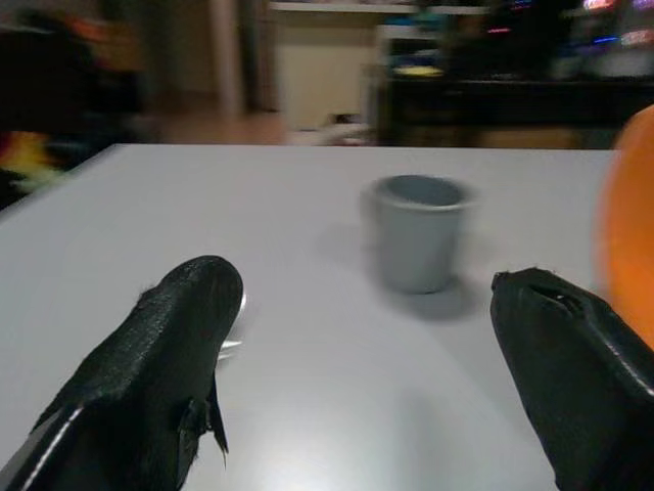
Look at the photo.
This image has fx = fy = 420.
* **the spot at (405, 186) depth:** 13.9 inches
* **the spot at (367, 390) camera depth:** 10.1 inches
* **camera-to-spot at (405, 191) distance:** 13.9 inches
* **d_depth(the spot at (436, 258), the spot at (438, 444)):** 3.6 inches
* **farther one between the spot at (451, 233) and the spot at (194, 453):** the spot at (451, 233)
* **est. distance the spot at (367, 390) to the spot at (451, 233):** 5.1 inches
